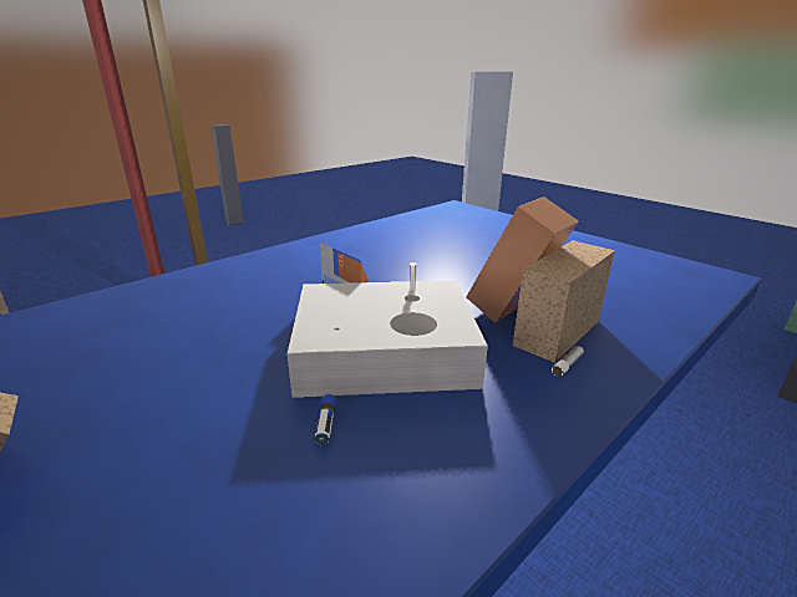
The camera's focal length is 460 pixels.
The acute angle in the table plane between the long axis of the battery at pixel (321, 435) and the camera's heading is 1°.
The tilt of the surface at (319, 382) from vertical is 0°.
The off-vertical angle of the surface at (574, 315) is 0°.
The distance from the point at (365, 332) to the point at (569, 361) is 18.0 centimetres.
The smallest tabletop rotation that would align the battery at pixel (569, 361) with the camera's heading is 42°.
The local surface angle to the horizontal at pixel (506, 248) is 90°.
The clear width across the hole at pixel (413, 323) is 4.0 centimetres.
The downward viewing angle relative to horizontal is 26°.
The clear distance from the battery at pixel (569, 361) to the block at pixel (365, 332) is 6.5 centimetres.
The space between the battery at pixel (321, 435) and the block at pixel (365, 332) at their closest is 1.0 centimetres.
